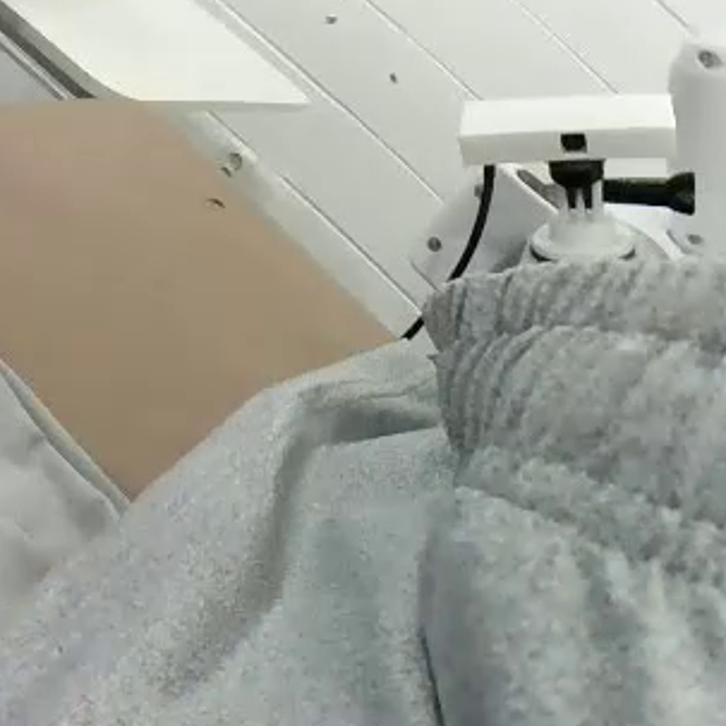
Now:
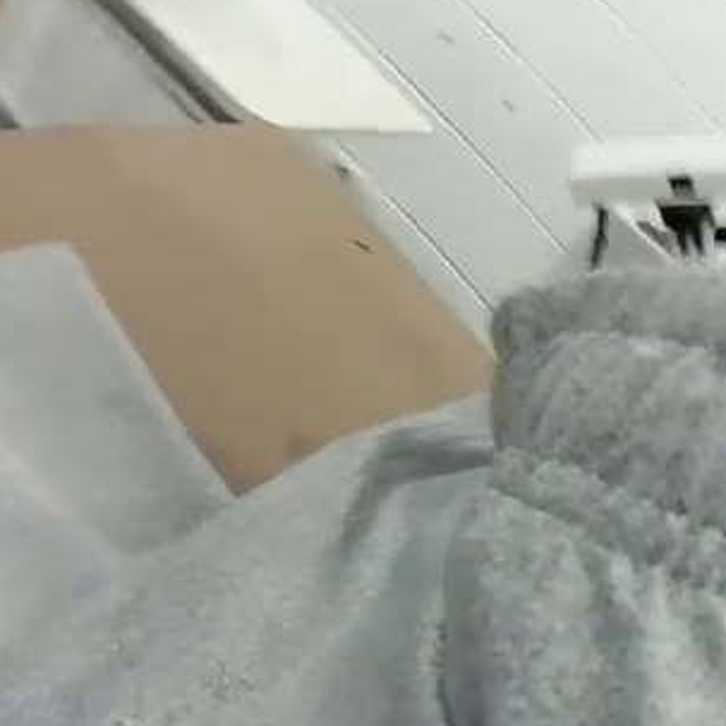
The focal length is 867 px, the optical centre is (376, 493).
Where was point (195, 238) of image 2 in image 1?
[34, 196]
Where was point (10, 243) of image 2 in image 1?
out of view
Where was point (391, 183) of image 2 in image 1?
[284, 164]
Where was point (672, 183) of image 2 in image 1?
moved
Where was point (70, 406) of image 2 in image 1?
out of view
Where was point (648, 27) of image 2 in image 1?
out of view
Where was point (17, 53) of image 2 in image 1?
out of view
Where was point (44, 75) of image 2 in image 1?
out of view
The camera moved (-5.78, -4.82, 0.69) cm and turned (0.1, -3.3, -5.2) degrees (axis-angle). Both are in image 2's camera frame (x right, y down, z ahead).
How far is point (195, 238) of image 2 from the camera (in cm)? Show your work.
In image 1: (34, 196)
Lens distortion: too large to triangulate
Depth by eye ~ 48.3 cm
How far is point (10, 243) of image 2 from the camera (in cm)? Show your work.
In image 1: out of view, so can't triangulate
Depth by eye ~ 36.3 cm
